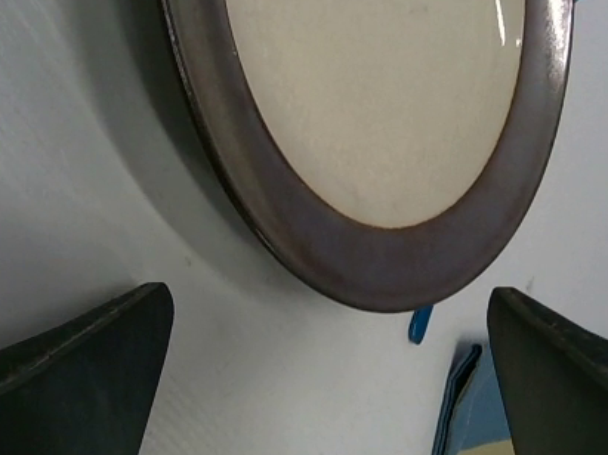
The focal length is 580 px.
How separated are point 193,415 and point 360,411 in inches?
3.31

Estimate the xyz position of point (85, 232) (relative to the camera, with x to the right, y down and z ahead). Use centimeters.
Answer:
(-5.2, 0.1, 14.3)

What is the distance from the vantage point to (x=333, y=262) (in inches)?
6.96

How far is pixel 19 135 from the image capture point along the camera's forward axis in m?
0.130

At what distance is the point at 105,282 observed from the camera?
14.9 centimetres

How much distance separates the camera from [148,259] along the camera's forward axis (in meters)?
0.157

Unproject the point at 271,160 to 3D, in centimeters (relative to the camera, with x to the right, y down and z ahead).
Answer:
(-0.8, -1.8, 15.7)

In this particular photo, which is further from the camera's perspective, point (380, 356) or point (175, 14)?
point (380, 356)

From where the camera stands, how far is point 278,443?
0.657 ft

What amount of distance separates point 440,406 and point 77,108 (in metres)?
0.220

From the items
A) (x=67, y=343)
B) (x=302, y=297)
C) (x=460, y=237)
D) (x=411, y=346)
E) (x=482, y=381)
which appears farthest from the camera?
(x=482, y=381)

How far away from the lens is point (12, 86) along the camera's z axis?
0.128 m

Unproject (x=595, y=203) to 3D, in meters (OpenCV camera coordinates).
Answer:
(0.224, -0.019, 0.427)

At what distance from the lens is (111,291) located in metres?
0.150

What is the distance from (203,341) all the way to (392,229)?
80 millimetres

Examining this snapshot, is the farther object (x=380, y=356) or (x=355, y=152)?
(x=380, y=356)

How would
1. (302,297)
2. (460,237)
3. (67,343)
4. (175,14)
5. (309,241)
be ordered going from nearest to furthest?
(67,343) → (175,14) → (309,241) → (302,297) → (460,237)

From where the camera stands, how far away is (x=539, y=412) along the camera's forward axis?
107 mm

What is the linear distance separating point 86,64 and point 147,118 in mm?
20

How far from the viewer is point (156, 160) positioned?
15.5 cm

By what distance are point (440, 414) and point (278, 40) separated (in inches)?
7.75

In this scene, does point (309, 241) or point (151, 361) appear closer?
point (151, 361)

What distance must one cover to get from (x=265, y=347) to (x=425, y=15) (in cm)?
14.9
